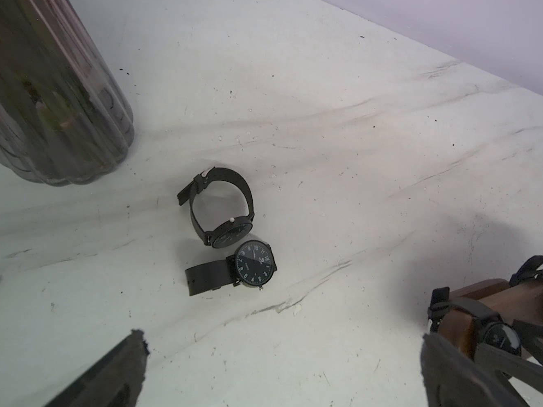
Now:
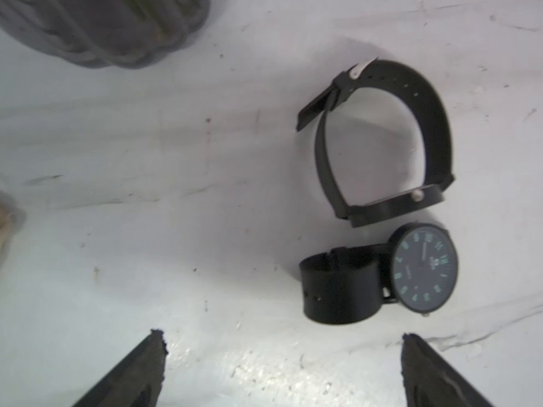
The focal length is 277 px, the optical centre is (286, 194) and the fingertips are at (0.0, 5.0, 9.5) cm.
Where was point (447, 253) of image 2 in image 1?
[268, 255]
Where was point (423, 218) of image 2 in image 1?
[251, 238]
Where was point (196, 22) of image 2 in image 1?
[120, 159]
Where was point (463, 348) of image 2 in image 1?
[290, 308]
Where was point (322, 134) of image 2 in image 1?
[189, 202]
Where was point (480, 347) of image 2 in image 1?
[299, 306]
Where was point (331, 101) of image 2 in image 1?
[193, 188]
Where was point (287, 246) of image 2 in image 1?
[180, 268]
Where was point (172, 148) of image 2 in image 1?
[106, 224]
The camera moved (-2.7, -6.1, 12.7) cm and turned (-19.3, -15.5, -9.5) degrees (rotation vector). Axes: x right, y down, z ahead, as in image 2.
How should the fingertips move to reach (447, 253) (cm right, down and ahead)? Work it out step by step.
Same point in image 1: (268, 255)
Lens distortion: small
Corrected for the turn = (268, 255) rotated by (19.3, 15.5, 9.5) degrees = (342, 163)
Parallax in x = 342 − 447 = -105 px
Pixels from centre = 342 − 286 = 56 px
Depth = (focal length × move right − pixels from centre × move ahead) ÷ parallax = (277 × (-2.7) − 56 × 12.7) ÷ (-105) = (-747.9 − 711.2) ÷ (-105) = -1459.1 ÷ (-105) = 13.9 cm
Right of the camera ≈ 8.1 cm
Down from the camera ≈ 2.8 cm
Offset = (right, down, depth) − fingertips = (8.1, 2.8, 13.9) − (0.0, 5.0, 9.5) = (8.1, -2.2, 4.4) cm
Would closing now pinch that exact spot? no
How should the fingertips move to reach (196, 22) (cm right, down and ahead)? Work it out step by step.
Same point in image 1: (120, 159)
Lens distortion: small, but non-square pixels can throw off triangulation
Depth ≈ 13.1 cm
Right of the camera ≈ -4.2 cm
Down from the camera ≈ -7.6 cm
Offset = (right, down, depth) − fingertips = (-4.2, -7.6, 13.1) − (0.0, 5.0, 9.5) = (-4.2, -12.6, 3.6) cm
Would closing now pinch that exact spot? no
